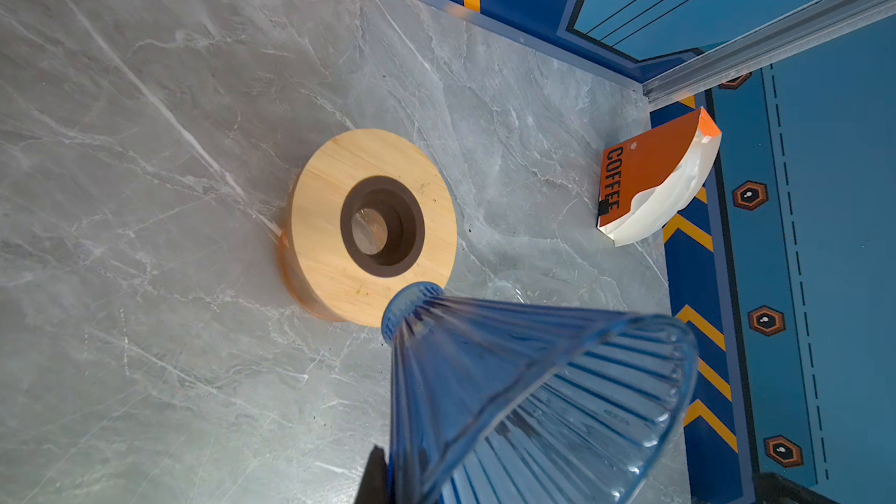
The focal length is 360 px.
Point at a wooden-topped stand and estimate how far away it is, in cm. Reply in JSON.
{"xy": [389, 242], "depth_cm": 24.9}
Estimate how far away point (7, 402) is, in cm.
20.7
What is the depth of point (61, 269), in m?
0.22
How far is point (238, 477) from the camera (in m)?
0.27
